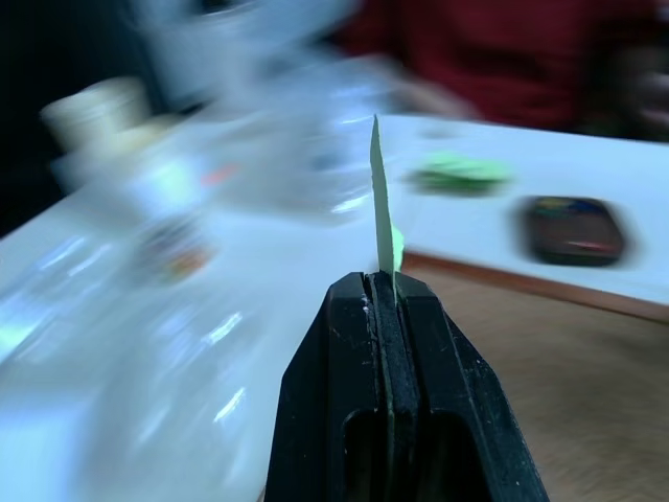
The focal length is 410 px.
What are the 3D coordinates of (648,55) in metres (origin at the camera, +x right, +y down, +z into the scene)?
(0.617, -0.387, 0.797)

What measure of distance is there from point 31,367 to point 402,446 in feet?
1.08

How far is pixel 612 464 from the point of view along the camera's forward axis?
0.22 metres

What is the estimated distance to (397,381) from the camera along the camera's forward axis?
0.06 metres

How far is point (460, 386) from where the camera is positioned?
0.06 metres

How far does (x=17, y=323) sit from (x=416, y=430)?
35.8 cm

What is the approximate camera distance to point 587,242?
0.35 metres

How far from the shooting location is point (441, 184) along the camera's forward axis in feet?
1.46

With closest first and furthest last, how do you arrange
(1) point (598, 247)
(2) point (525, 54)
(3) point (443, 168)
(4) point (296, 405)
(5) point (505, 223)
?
(4) point (296, 405), (1) point (598, 247), (5) point (505, 223), (3) point (443, 168), (2) point (525, 54)

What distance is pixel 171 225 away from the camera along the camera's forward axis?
1.208 feet

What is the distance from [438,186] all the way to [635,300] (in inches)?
8.22

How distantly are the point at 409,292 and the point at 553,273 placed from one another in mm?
309

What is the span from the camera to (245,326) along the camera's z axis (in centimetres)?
31.3

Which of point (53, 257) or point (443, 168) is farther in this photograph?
point (443, 168)

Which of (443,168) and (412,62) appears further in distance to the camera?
(412,62)

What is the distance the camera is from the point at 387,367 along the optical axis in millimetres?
64

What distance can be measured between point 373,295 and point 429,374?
0.071 ft

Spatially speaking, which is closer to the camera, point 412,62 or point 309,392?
point 309,392

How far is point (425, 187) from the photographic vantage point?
17.41 inches

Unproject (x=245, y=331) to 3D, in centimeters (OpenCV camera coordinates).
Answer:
(-6.7, 5.9, 31.1)

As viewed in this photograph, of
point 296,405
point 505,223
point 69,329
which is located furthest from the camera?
point 505,223

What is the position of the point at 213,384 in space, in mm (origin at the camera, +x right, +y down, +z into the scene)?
(-81, 89, 277)

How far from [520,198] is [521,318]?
16.6 centimetres
